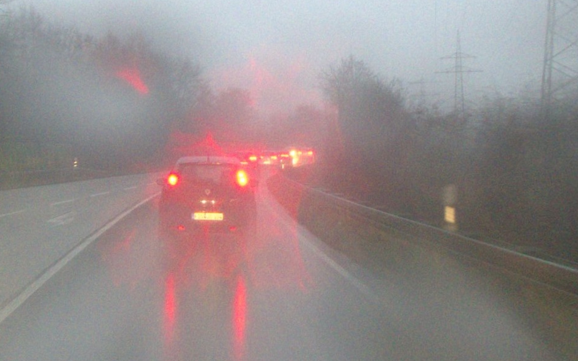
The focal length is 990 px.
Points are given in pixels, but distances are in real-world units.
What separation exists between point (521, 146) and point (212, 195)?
7587 mm

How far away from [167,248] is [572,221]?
6180 mm

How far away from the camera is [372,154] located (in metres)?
35.5

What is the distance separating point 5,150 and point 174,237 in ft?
90.5

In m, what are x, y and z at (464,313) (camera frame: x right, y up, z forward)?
(1.69, -1.23, 9.85)

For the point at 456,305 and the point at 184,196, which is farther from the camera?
the point at 184,196

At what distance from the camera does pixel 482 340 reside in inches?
350

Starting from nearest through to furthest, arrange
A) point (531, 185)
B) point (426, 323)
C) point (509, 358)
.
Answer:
1. point (509, 358)
2. point (426, 323)
3. point (531, 185)

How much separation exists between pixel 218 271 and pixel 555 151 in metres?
5.75

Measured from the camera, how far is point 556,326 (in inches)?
361

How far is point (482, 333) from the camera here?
8895 millimetres

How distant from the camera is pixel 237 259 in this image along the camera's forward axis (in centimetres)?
1546

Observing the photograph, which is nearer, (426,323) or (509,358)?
(509,358)

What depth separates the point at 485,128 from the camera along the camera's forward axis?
20.4 metres

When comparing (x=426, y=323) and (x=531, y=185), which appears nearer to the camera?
(x=426, y=323)

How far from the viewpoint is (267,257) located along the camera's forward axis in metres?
15.4

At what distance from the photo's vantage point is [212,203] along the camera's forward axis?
50.7 ft

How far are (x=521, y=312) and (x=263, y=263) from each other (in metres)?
6.36

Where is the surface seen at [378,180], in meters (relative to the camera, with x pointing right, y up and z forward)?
(2.78, 0.00, 31.51)

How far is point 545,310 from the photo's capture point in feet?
33.1

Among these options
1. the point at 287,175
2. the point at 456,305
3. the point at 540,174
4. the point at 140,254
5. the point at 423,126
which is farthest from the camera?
the point at 287,175

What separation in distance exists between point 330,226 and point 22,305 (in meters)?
11.3

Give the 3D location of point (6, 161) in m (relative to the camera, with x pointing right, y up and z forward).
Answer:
(-12.01, 0.76, 41.47)
